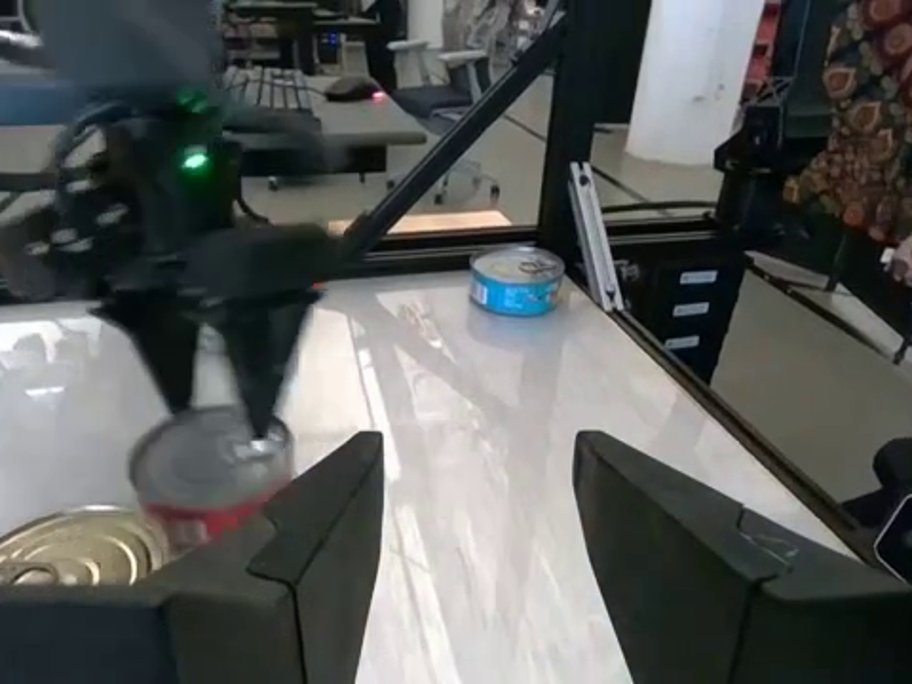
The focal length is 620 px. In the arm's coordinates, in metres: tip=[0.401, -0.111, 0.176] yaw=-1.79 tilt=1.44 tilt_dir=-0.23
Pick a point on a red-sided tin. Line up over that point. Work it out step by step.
Red-sided tin: pixel (206, 472)
Going straight down, the gripper lands: below the picture
Error right in the picture ≈ -0.107 m
Error up in the picture ≈ 0.135 m
Picture right, in the arm's axes = (cos(yaw), sin(yaw)) = (cos(-1.79), sin(-1.79)) = (-0.217, -0.976)
Picture up, in the arm's axes = (-sin(yaw), cos(yaw)) = (0.976, -0.217)
Move = error right × picture right + error up × picture up = -0.107 × (-0.217, -0.976) + 0.135 × (0.976, -0.217) = (0.155, 0.075) m
Target = tip + move = (0.401, -0.111) + (0.155, 0.075) = (0.556, -0.036) m
Length of the move = √(0.155² + 0.075²) = 0.172 m
Lined up before the move (within 0.02 m)? 0.172 ≥ 0.02, so no
